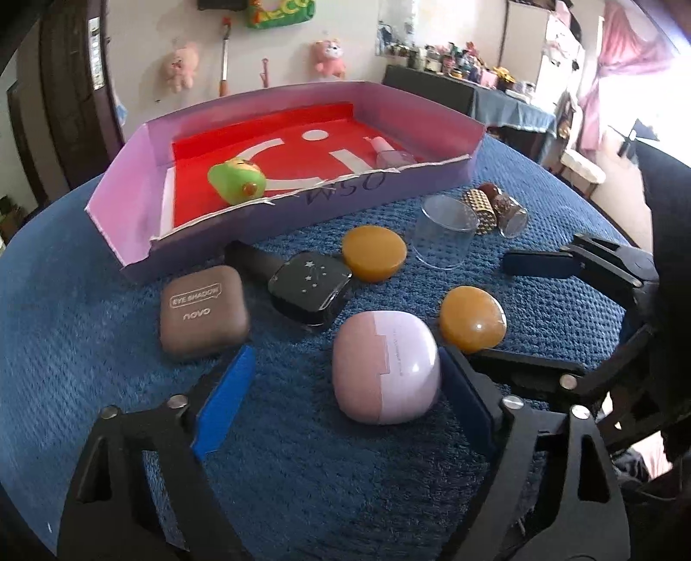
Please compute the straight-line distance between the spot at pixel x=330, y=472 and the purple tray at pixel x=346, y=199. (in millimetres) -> About 161 mm, straight-line.
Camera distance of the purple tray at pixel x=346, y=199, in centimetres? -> The depth is 17.6 cm.
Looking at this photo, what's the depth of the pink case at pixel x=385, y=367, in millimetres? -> 96 mm, roughly.
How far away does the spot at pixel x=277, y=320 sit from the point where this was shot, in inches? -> About 5.3 in.
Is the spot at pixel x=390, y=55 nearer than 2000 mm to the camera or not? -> Yes
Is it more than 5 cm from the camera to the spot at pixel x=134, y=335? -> Yes
